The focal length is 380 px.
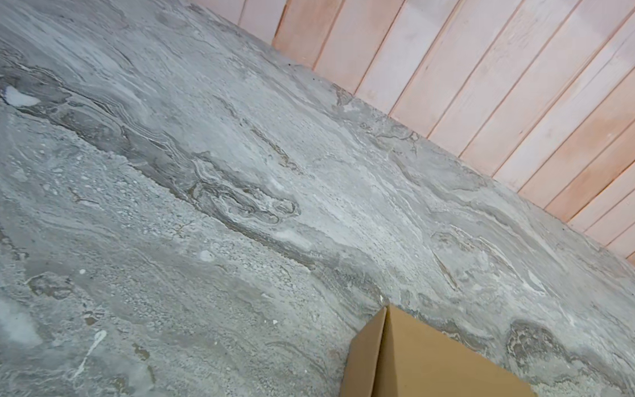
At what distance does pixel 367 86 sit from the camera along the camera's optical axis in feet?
2.03

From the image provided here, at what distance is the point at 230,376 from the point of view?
0.25 metres

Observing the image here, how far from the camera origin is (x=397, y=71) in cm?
59.8

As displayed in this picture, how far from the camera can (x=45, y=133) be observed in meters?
0.32

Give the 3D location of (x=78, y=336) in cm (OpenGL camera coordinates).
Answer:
(-13.5, -7.5, -23.7)

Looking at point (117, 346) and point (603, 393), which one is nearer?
point (117, 346)

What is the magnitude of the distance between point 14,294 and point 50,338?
1.28 inches

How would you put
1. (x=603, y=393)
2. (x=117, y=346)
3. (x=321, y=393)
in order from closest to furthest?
(x=117, y=346) → (x=321, y=393) → (x=603, y=393)

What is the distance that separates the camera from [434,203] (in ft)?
1.69

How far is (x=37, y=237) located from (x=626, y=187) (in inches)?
33.51

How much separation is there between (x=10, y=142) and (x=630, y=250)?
0.99 meters

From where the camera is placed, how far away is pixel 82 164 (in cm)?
31.9

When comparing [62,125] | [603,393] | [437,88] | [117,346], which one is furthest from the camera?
[437,88]

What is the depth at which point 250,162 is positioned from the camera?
402mm

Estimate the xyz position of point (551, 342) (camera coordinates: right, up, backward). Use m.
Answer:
(0.291, -0.167, -0.424)

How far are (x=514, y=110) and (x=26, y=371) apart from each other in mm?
652

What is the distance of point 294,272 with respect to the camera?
13.04 inches

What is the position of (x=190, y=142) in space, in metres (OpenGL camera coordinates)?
(-0.114, 0.047, -0.386)

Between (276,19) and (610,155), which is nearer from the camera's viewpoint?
(276,19)

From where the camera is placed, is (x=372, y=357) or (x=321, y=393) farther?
(x=321, y=393)

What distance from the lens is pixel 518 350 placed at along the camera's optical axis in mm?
390

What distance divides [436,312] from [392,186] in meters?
0.17

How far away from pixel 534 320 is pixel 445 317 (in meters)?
0.16
